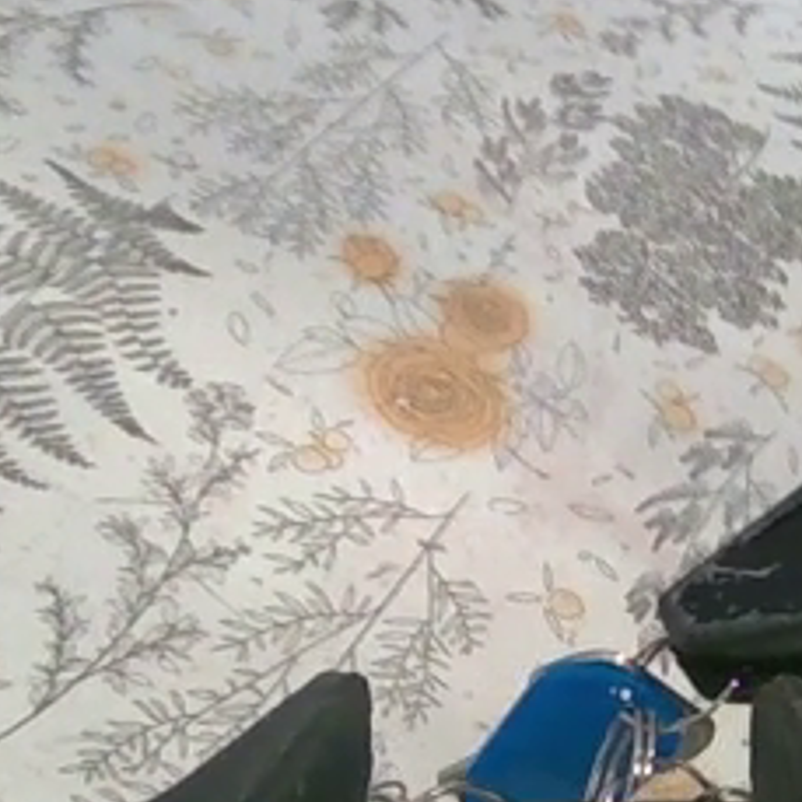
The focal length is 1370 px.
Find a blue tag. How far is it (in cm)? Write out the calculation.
Pixel: (551, 737)
Edge pixels: (550, 667), (590, 767)
Span in pixels = sqrt((590 - 550)**2 + (767 - 667)**2) = 108 px
True span ~ 1.5 cm
Distance from the camera = focal length * true span / span in pixels = 1370 * 1.5 / 108 = 19.0 cm
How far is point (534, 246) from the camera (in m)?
0.447
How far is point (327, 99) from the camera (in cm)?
45.8
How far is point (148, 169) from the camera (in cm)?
40.5
